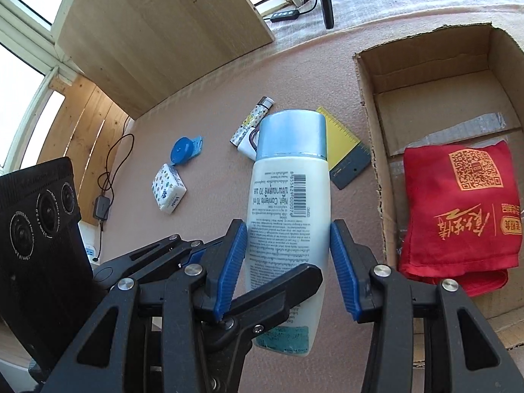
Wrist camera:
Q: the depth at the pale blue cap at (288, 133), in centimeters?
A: 12.4 cm
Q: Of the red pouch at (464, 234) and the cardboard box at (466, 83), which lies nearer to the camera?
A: The red pouch
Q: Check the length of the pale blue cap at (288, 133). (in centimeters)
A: 3.8 cm
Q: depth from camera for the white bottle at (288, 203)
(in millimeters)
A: 115 mm
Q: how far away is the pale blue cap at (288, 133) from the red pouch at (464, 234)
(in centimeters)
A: 12.9 cm
